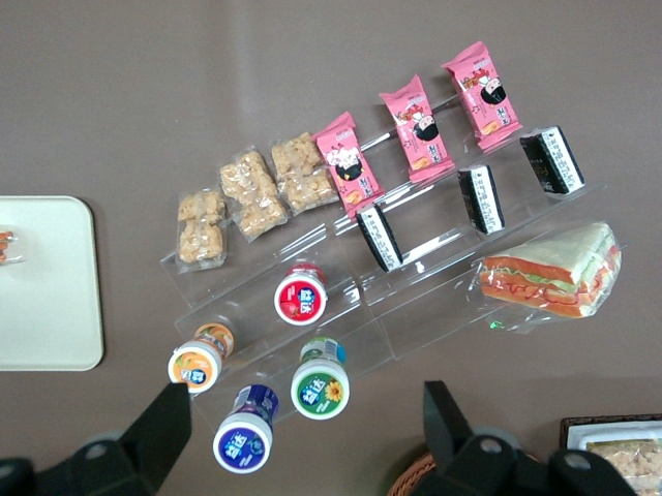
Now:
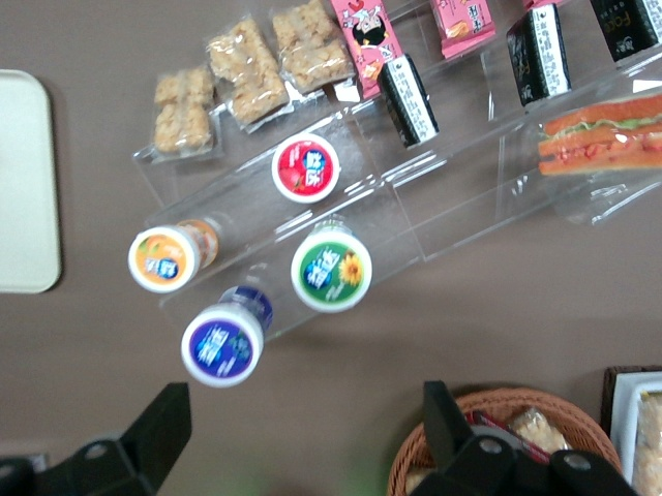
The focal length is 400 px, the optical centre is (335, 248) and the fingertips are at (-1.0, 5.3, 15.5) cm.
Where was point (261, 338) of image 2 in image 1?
[270, 436]
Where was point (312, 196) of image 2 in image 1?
[306, 321]
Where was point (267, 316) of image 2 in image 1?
[275, 408]
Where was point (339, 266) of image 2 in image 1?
[325, 390]
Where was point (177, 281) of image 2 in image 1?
[205, 385]
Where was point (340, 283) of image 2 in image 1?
[326, 401]
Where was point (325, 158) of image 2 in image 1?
[314, 293]
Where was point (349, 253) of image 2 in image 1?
[332, 380]
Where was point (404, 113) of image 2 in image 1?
[375, 250]
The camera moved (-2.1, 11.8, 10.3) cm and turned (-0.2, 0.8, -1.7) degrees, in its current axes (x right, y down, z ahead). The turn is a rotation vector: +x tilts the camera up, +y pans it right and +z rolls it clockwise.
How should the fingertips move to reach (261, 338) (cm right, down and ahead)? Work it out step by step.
Match in image 1: (270, 436)
Lens distortion: small
With the camera's turn undone = (270, 436) rotated by (0.2, -0.8, 1.7) degrees = (259, 433)
Disparity in y = 433 - 338 = 95 px
Pixels from centre = 433 - 248 = 185 px
Depth = (focal length * move down - pixels from centre * move ahead) / disparity = (400 * 11.8 - 185 * 10.3) / 95 = (4720 - 1905.5) / 95 = 2814.5 / 95 = 29.6 cm
Right of the camera = (x - centre x) * depth / focal length = (261 - 335) * 29.6 / 400 = -5.5 cm
Down from the camera = (y - centre y) * depth / focal length = (338 - 248) * 29.6 / 400 = 6.7 cm
From the fingertips = (right, down, depth) - fingertips = (-5.5, 6.7, 29.6) - (-1.0, 5.3, 15.5) = (-4.5, 1.4, 14.1) cm
If I closed now, would that point be between the fingertips? no
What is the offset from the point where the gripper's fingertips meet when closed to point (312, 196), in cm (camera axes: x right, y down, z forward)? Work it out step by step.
Match in image 1: (306, 321)
Lens distortion: small
With the camera's turn undone = (306, 321) rotated by (0.2, -0.8, 1.7) degrees = (298, 319)
Disparity in y = 319 - 196 = 123 px
Pixels from centre = 319 - 248 = 71 px
Depth = (focal length * move down - pixels from centre * move ahead) / disparity = (400 * 11.8 - 71 * 10.3) / 123 = (4720 - 731.3) / 123 = 3988.7 / 123 = 32.4 cm
Right of the camera = (x - centre x) * depth / focal length = (312 - 335) * 32.4 / 400 = -1.9 cm
Down from the camera = (y - centre y) * depth / focal length = (196 - 248) * 32.4 / 400 = -4.2 cm
From the fingertips = (right, down, depth) - fingertips = (-1.9, -4.2, 32.4) - (-1.0, 5.3, 15.5) = (-0.9, -9.5, 16.9) cm
If I closed now, would that point be between the fingertips? no
